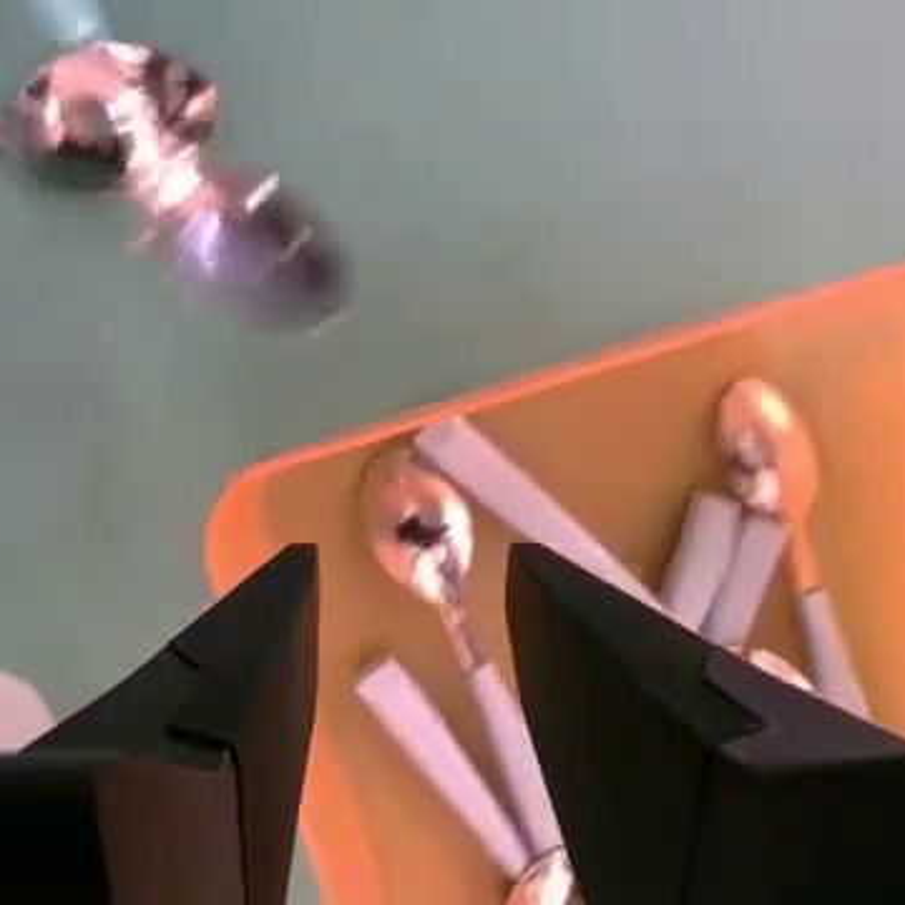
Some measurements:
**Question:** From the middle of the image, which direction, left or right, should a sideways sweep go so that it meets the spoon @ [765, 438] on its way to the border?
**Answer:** right

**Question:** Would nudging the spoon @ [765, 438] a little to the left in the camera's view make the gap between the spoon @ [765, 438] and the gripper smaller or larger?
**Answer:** smaller

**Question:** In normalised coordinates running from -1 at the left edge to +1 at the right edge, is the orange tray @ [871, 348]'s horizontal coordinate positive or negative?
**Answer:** positive

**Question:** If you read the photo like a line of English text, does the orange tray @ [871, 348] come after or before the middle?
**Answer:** after

